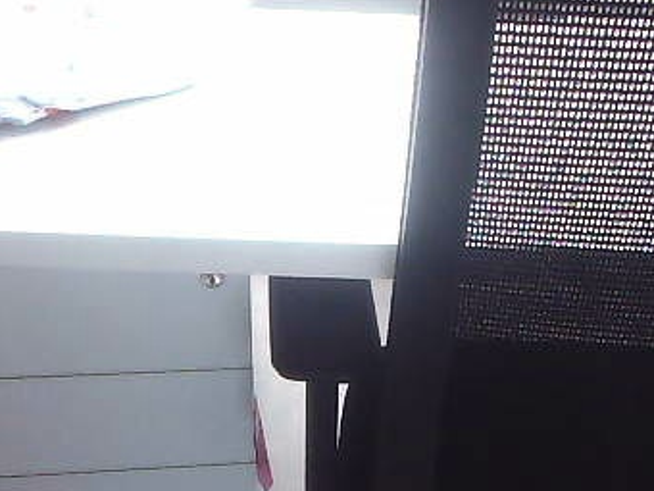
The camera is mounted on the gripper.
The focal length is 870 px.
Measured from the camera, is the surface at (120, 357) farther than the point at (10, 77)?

Yes.

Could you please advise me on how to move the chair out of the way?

Hold it by the solid frame of its back and draw it gently away from the desk.

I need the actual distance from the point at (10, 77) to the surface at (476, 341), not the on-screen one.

Approximately 44.3 centimeters.

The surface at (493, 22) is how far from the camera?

Its depth is about 41.0 centimeters.

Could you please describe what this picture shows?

A black mesh-backed chair stands beside a brightly lit white desk, with a light grey set of drawers underneath and something pale lying on the desktop.

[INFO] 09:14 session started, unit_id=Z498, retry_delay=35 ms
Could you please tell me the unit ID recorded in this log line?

The unit ID recorded in the log line is Z498.

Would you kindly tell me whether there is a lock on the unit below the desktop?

Yes, a small round metal one.

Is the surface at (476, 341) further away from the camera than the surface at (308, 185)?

No.

